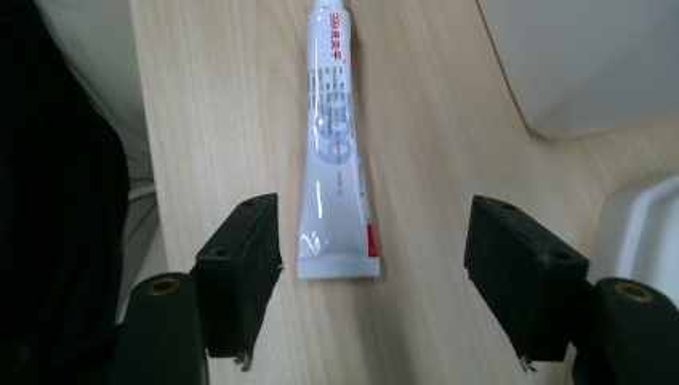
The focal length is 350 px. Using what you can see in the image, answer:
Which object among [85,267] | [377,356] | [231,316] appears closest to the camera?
[231,316]

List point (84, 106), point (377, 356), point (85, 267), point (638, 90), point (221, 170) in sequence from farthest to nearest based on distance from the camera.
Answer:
point (84, 106) → point (85, 267) → point (221, 170) → point (377, 356) → point (638, 90)

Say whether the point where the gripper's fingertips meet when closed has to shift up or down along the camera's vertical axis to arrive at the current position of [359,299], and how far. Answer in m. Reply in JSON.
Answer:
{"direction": "down", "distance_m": 0.039}

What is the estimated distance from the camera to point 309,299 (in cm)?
15.1

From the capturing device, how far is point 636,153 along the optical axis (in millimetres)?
156

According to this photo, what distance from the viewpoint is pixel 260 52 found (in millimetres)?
177

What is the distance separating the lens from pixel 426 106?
0.166 metres

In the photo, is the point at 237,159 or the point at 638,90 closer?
the point at 638,90

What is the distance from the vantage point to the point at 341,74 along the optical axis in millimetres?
151

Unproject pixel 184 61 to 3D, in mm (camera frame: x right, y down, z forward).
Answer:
(-79, -67, 178)

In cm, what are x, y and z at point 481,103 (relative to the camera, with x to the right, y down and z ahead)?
(6.7, -4.2, 16.5)

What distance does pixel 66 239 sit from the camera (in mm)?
213

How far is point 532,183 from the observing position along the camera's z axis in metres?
0.156

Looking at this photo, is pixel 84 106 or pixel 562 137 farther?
pixel 84 106

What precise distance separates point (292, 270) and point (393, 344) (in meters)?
0.053

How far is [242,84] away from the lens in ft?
0.570

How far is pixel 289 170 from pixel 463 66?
0.323 ft

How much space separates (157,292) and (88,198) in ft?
0.687

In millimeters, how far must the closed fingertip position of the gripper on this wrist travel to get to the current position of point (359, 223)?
34

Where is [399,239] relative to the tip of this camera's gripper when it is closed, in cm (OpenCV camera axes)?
(1.8, 1.4, 4.2)

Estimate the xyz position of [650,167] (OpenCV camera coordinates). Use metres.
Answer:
(0.139, -0.011, 0.154)

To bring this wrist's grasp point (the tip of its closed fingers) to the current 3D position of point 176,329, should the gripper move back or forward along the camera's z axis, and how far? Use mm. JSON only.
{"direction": "back", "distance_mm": 57}

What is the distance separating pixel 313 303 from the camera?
0.151m

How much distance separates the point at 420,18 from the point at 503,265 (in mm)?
141

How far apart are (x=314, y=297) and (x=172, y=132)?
0.347 ft

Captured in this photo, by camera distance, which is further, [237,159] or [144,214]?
[144,214]

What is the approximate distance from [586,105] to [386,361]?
0.404 ft
